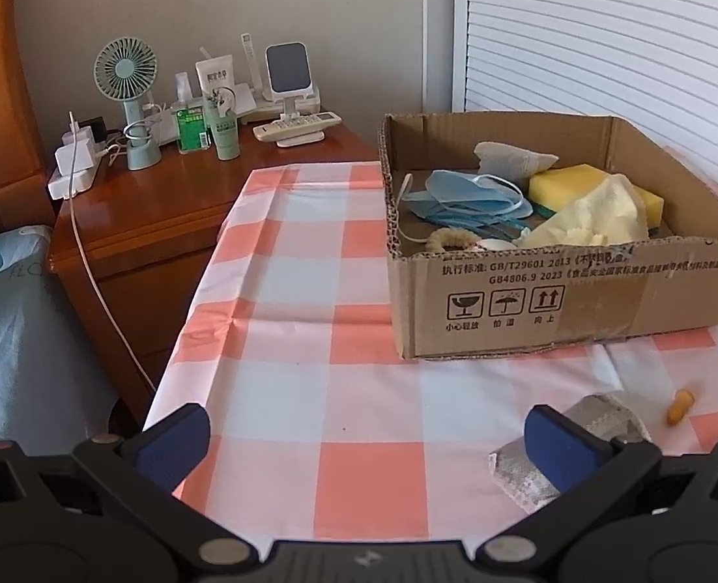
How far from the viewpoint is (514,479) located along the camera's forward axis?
0.223 metres

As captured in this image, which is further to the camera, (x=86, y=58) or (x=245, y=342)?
(x=86, y=58)

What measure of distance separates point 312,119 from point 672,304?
23.54 inches

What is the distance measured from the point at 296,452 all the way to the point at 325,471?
0.020 metres

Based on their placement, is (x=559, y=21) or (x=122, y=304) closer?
(x=122, y=304)

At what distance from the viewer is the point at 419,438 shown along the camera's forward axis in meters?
0.250

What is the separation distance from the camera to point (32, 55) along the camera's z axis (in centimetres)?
66.0

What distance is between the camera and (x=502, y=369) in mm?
282

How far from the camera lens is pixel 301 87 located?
696 mm

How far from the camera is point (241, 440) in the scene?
0.252 m

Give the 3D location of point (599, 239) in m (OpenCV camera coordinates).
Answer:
(0.158, -0.034, 0.290)

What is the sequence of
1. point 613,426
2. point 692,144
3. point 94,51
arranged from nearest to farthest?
point 613,426 < point 692,144 < point 94,51

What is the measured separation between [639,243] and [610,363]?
8.2 cm

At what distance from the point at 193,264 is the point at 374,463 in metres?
0.435

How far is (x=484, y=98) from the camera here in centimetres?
93.1

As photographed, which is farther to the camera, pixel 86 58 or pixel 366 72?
pixel 366 72

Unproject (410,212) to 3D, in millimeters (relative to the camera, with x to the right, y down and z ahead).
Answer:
(41, -63, 387)

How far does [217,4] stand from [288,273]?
0.687 metres

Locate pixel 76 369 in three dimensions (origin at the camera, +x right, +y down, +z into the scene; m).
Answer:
(-0.368, 0.100, 0.552)

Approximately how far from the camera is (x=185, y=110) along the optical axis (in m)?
0.674

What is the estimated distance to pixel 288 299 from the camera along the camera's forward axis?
13.35 inches

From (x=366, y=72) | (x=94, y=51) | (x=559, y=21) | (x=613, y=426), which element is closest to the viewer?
(x=613, y=426)

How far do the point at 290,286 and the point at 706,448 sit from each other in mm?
299
